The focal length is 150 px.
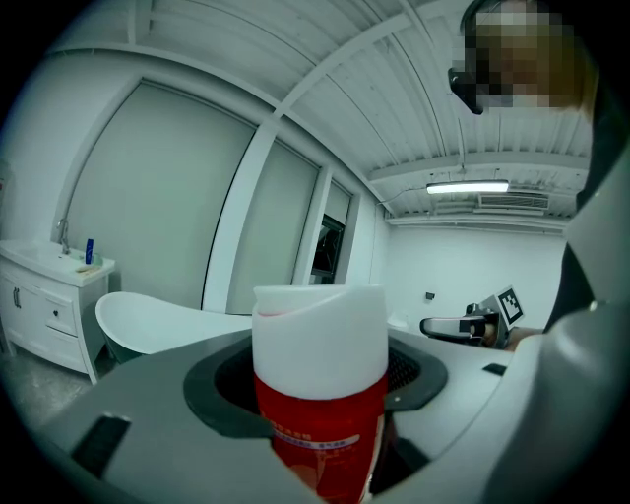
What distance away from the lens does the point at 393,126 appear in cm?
128.9

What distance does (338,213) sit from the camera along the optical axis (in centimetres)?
236.4

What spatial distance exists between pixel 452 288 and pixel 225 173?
386.0cm

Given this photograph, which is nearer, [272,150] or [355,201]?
[272,150]

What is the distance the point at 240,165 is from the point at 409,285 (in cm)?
339.4

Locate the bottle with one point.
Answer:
(321, 433)

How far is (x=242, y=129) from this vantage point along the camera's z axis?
1.234 metres

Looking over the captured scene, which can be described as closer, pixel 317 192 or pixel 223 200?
pixel 223 200

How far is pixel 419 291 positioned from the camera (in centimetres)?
258.7

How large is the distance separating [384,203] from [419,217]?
30.11 inches

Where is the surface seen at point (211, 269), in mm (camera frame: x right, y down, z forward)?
(-897, 138, 1108)

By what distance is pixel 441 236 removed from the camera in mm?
2504

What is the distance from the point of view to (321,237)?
7.831 ft

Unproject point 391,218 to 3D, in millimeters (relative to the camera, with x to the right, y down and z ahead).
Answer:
(1663, -783, 3080)

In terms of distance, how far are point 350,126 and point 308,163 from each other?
2.404 feet

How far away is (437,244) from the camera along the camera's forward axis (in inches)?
99.73

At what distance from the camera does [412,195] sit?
2451 mm

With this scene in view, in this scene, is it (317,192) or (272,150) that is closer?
(272,150)
